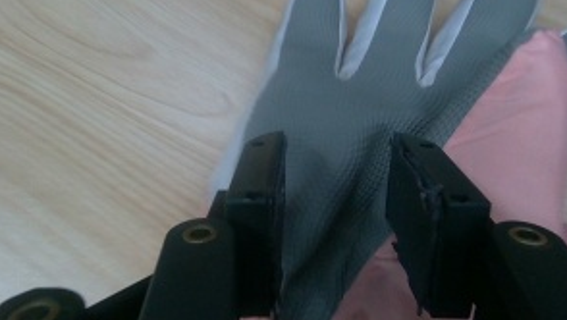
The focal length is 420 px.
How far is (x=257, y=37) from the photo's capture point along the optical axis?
0.174m

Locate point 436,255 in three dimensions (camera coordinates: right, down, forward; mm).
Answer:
(27, 17, 72)

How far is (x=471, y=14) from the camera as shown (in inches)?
5.16

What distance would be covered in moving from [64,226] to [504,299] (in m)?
0.137

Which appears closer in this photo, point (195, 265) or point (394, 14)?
point (195, 265)

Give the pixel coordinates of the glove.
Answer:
[371, 101]

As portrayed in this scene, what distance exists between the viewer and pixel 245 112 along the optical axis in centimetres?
16.2

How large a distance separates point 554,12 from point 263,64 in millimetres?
134

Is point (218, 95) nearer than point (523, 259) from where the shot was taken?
No

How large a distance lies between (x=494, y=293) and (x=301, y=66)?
0.082m

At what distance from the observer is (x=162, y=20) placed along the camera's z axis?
176mm

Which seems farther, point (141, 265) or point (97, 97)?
point (97, 97)

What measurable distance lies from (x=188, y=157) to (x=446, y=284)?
10.7 centimetres

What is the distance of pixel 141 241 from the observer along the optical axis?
0.474 ft

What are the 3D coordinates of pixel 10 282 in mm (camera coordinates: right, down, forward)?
(-89, 40, 139)

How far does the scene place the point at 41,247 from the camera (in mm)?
143

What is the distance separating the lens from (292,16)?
143 millimetres

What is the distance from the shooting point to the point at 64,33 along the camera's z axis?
0.567 ft
